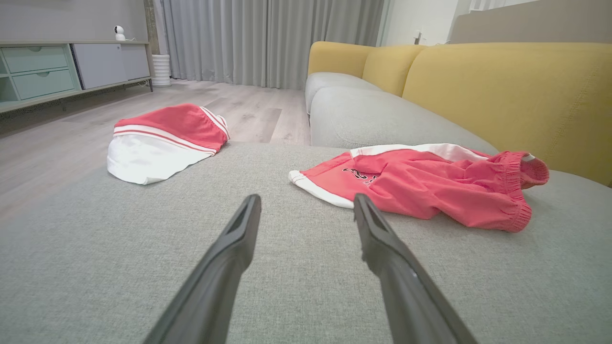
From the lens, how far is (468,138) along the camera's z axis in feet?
2.42

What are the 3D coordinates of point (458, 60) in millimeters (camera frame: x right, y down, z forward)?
(697, -557, 1044)

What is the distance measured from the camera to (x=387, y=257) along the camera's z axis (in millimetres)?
75

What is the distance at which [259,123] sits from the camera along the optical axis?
6.097 feet

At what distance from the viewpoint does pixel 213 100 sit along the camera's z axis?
242.9 centimetres

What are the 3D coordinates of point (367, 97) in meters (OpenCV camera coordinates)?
(0.305, -0.421, 1.152)

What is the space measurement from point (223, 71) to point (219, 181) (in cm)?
377.2

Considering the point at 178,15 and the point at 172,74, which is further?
the point at 172,74

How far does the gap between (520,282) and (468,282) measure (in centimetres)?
5.6

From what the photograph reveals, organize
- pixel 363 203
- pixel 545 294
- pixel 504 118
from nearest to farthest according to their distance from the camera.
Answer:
pixel 363 203 < pixel 545 294 < pixel 504 118

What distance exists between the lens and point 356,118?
79.7cm

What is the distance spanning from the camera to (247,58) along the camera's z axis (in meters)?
3.41

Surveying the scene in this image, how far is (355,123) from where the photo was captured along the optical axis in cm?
76.3

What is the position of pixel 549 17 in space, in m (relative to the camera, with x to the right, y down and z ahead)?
(1.026, -0.697, 0.905)

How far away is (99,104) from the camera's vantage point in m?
1.96

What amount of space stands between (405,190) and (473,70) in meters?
1.00

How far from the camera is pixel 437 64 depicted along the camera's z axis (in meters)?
1.21

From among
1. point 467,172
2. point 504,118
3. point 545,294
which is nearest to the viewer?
point 545,294

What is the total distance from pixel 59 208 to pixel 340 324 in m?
0.34

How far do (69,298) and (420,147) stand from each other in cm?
43.3

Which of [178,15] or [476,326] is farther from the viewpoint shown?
[178,15]

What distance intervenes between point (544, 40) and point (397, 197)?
1.28 meters

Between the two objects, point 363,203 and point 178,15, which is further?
point 178,15
